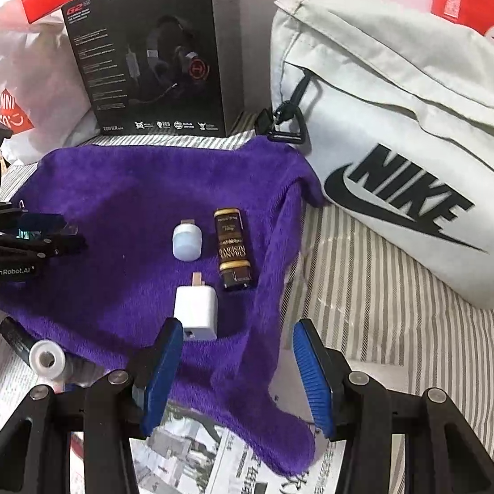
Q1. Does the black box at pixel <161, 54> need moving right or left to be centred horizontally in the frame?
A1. right

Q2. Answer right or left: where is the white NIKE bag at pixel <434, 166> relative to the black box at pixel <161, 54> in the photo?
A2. right

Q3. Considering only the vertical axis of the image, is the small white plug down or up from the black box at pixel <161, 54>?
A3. down

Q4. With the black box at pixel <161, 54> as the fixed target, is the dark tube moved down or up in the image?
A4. up

